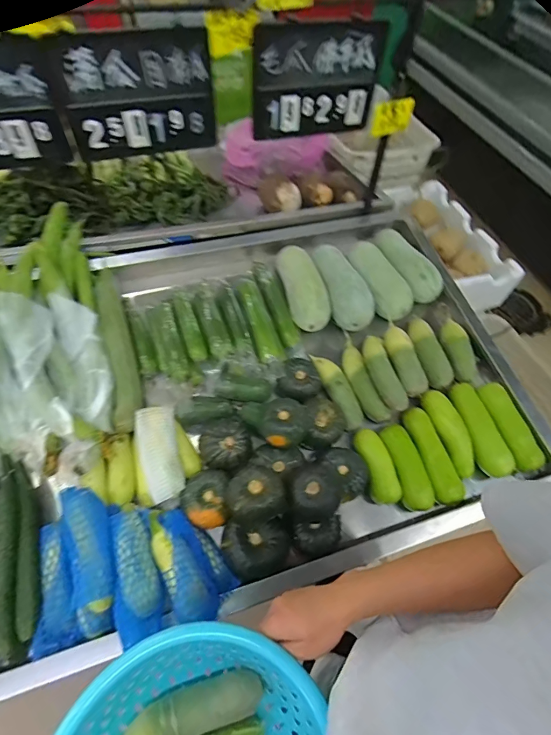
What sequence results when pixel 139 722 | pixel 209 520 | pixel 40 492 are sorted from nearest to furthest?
1. pixel 139 722
2. pixel 209 520
3. pixel 40 492

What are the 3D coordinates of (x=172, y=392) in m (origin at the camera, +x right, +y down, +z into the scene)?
(-0.235, 0.057, 0.891)

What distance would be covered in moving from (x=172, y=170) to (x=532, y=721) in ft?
5.33

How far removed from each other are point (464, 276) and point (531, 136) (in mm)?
1316

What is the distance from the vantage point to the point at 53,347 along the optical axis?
2.825 ft

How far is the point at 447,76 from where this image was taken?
2.12 metres

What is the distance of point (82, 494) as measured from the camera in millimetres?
713

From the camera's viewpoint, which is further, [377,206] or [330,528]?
[377,206]

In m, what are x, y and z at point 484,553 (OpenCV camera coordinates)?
(0.223, 0.198, 0.415)

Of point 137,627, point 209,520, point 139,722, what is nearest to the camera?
point 139,722

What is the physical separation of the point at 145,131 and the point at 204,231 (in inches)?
11.92

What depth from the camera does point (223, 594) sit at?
26.71 inches

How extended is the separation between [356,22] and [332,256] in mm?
467

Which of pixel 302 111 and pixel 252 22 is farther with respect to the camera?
pixel 302 111

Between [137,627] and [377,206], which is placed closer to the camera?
[137,627]

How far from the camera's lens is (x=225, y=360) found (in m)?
0.88

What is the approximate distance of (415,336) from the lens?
954mm

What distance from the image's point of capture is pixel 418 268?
1026 mm

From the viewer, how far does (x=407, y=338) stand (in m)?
0.93

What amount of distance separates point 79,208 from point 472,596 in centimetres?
129.7

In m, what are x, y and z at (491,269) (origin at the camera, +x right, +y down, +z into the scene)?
(0.731, -0.331, 1.321)

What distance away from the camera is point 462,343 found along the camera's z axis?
101.1 cm

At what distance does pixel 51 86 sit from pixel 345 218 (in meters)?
0.76
